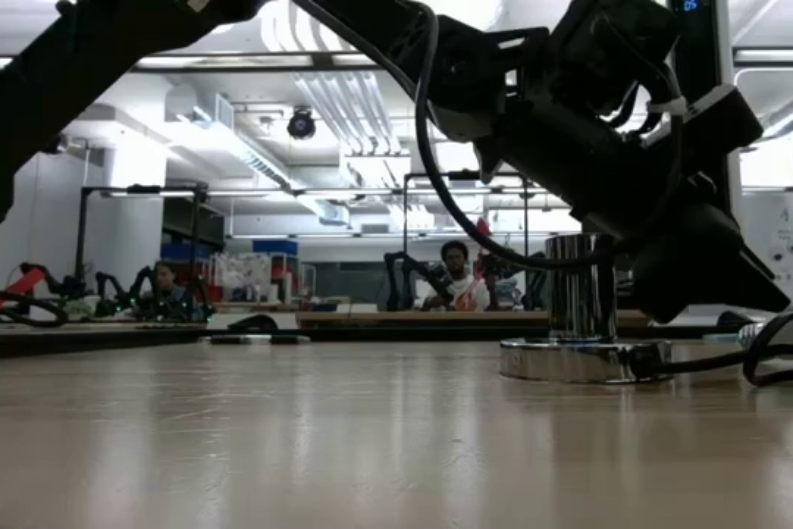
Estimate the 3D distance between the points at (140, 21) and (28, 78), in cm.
9.0
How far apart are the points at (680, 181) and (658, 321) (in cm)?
8.7
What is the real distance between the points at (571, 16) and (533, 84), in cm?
5.0
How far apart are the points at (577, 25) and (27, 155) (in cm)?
43.7
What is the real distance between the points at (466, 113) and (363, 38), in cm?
9.2
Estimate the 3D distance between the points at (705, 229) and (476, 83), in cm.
16.0
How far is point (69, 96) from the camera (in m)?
0.372
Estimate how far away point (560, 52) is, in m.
0.309
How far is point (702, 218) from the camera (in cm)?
23.7
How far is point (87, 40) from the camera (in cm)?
35.1
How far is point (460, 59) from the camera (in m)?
0.299
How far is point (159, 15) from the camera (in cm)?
36.5
